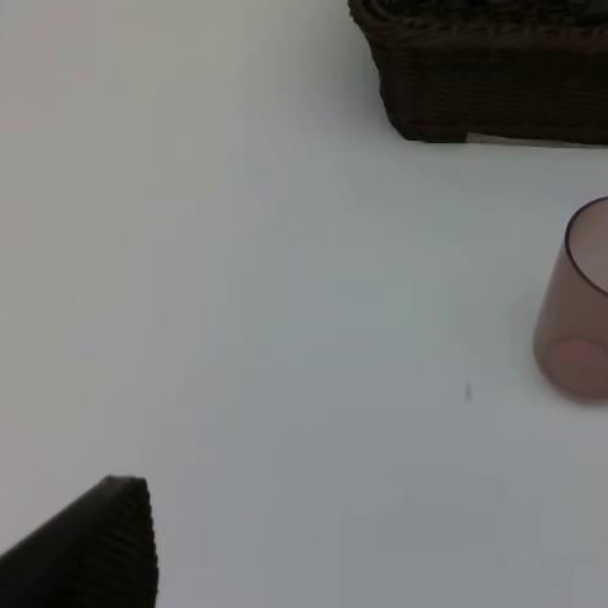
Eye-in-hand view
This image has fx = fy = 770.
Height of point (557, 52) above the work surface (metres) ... 0.100
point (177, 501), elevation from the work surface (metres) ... 0.000
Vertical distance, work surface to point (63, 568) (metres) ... 0.282
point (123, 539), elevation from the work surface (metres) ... 0.270
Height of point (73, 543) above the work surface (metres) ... 0.281
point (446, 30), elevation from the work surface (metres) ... 0.112
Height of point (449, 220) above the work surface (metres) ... 0.000
